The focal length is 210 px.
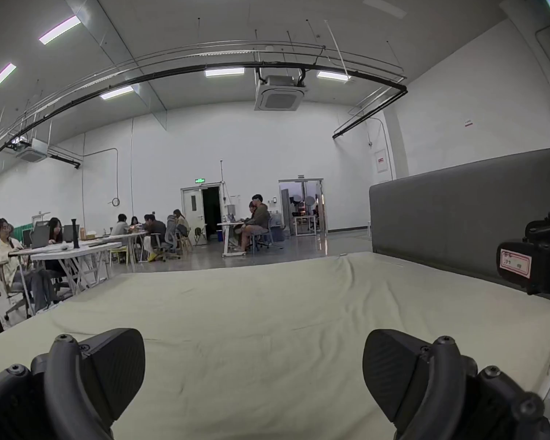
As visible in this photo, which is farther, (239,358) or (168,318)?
(168,318)

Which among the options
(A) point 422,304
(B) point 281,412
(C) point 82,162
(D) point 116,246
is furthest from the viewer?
(C) point 82,162

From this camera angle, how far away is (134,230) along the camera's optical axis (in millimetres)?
4250

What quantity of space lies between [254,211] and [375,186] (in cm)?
333.7

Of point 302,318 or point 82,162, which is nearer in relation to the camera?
point 302,318

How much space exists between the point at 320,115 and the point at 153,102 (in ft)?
20.440

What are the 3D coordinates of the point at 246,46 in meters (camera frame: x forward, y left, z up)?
(4.109, 0.586, 4.463)

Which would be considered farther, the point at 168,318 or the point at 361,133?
the point at 361,133

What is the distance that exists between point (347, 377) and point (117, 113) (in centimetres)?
908.7

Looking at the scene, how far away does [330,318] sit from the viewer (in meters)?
0.595

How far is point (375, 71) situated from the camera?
4.946 metres

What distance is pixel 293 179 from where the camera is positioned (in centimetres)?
754.4

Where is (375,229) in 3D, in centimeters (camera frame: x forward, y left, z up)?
(150.3, -77.6, -6.8)

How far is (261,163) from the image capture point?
7.317 meters

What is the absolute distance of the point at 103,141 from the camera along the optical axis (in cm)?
603.6

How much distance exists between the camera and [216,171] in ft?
22.995

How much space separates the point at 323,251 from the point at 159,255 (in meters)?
3.763

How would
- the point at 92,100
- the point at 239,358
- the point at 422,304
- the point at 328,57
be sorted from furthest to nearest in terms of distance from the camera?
1. the point at 92,100
2. the point at 328,57
3. the point at 422,304
4. the point at 239,358

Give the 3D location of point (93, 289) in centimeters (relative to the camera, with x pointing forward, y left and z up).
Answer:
(84.6, 104.9, -40.0)

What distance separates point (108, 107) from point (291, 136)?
6935mm

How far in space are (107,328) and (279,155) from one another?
7509 millimetres

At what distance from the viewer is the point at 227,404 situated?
0.273 meters

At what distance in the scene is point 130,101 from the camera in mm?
5281
